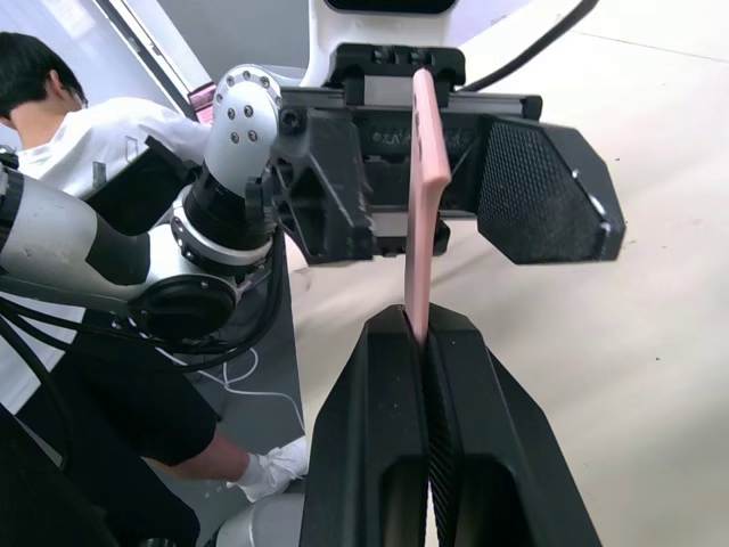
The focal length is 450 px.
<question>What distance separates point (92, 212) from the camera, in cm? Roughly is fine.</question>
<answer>It's about 27 cm away.</answer>
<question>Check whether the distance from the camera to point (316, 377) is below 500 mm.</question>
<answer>Yep.</answer>
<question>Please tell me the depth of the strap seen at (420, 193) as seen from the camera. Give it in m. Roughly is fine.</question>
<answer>Approximately 0.07 m.</answer>
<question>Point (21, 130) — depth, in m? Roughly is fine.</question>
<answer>I'd say 0.96 m.</answer>
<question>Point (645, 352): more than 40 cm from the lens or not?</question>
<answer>Nope.</answer>
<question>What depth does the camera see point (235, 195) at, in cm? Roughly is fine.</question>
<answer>It's about 26 cm away.</answer>
